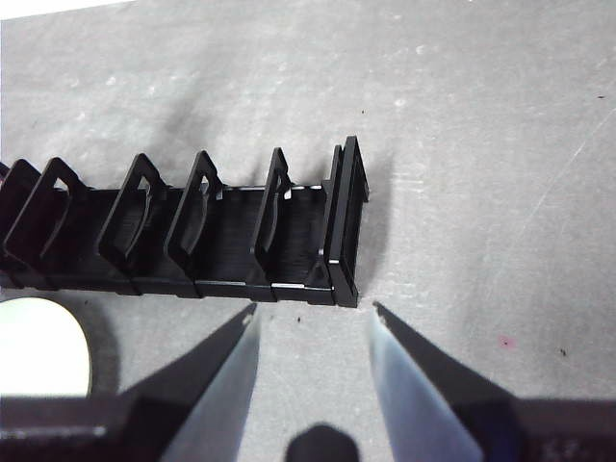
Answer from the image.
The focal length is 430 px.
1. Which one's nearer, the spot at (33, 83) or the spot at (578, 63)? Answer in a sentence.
Out of the spot at (33, 83) and the spot at (578, 63), closest to the camera is the spot at (578, 63).
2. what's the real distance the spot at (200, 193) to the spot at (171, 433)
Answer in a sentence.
The Euclidean distance from the spot at (200, 193) to the spot at (171, 433) measures 37.6 centimeters.
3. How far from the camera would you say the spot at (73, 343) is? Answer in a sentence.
The spot at (73, 343) has a depth from the camera of 39.7 centimeters.
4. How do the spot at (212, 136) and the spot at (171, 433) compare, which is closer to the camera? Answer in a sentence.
Between the spot at (171, 433) and the spot at (212, 136), the nearer to the camera turns out to be the spot at (171, 433).
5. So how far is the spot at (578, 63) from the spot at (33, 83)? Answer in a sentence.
The distance separating the spot at (578, 63) and the spot at (33, 83) is roughly 73.6 centimeters.
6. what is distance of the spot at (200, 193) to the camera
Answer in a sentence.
The estimated depth of the spot at (200, 193) from the camera is 42.6 centimeters.
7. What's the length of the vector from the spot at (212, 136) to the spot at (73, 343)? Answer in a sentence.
As the crow flies, the spot at (212, 136) to the spot at (73, 343) is 26.1 centimeters.
